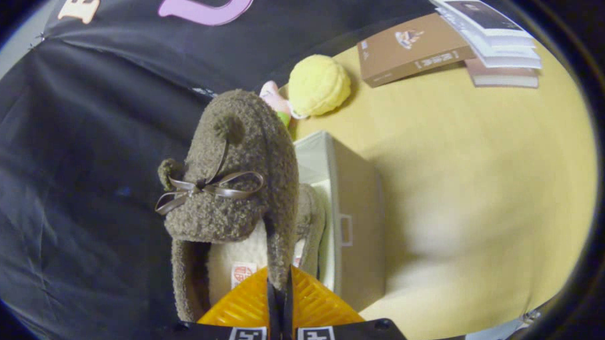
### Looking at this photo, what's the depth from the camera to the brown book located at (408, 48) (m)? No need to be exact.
0.36

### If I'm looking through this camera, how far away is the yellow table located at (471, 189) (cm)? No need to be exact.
27

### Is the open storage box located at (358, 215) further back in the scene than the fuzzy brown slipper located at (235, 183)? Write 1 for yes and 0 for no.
1

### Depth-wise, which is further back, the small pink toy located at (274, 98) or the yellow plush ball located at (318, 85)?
small pink toy

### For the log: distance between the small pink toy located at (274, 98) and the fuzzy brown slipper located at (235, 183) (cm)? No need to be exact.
55

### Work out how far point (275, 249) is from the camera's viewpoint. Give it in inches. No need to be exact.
5

